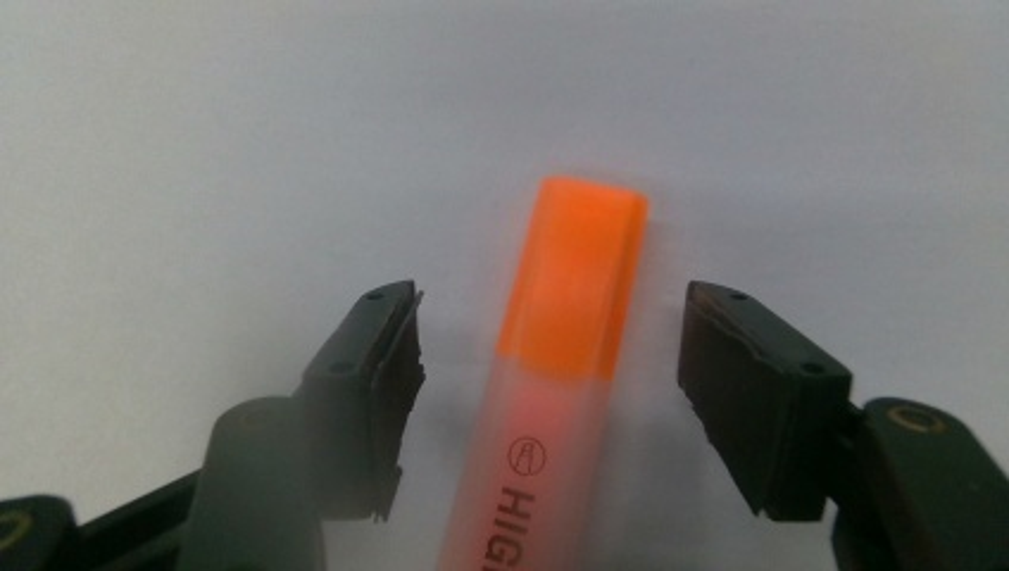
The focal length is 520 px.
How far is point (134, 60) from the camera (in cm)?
14.5
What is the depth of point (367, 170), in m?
0.129
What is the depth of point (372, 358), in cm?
7.1
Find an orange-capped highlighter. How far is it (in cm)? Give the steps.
Pixel: (519, 510)
Opposite edges: (494, 370), (607, 398)
Size in pixels = √((607 − 494)² + (398 − 370)²) = 116 px
Physical size ≈ 2.3 cm
Distance from the camera = focal length × physical size ÷ size in pixels = 520 × 2.3 ÷ 116 = 10.3 cm
